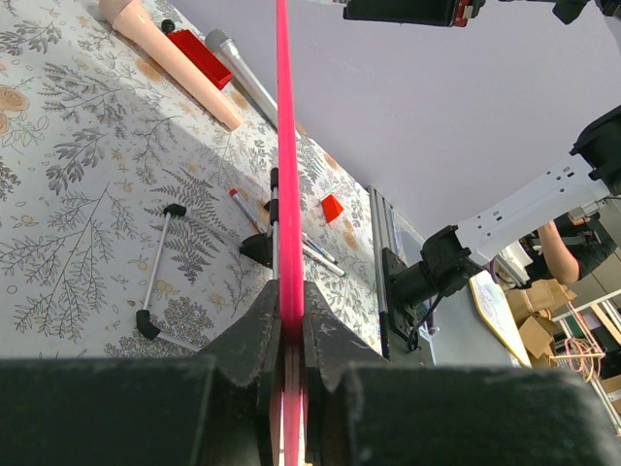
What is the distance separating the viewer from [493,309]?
111.2cm

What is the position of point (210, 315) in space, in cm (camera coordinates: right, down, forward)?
(-9.6, 7.9, 39.6)

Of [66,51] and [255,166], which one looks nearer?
[66,51]

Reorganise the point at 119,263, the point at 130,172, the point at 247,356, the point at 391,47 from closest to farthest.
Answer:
1. the point at 247,356
2. the point at 119,263
3. the point at 130,172
4. the point at 391,47

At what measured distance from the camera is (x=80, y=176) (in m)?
0.37

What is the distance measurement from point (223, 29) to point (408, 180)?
500 mm

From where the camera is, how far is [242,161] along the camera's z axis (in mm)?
602

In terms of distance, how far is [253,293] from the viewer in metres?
0.46

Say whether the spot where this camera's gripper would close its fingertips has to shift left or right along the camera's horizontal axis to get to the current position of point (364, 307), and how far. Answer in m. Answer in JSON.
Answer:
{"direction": "right", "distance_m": 0.087}

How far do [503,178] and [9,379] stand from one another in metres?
1.03

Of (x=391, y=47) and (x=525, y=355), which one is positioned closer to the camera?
(x=391, y=47)

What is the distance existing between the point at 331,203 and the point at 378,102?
0.910 feet

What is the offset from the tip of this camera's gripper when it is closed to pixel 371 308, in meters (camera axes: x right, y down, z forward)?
(0.100, 0.096, 0.496)

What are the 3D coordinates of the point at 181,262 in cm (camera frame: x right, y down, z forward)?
(-12.7, 2.9, 40.7)

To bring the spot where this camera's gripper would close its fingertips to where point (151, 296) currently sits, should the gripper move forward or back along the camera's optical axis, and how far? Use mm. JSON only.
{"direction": "forward", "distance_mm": 209}

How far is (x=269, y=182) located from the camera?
2.065 ft

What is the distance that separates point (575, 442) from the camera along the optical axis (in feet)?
0.10

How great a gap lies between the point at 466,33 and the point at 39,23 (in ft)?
2.21

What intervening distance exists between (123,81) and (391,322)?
1.641 ft

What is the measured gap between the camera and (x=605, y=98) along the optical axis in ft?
2.69

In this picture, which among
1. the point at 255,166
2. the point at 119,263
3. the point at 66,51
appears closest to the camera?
the point at 119,263

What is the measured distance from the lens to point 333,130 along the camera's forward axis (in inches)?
34.95

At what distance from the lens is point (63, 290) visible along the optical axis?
302mm

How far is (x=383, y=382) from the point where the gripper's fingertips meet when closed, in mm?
116

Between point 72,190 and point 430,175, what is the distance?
0.77 m

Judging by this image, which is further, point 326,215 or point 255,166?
point 326,215

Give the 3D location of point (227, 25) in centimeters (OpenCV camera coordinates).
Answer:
(-15.4, -38.3, 76.7)
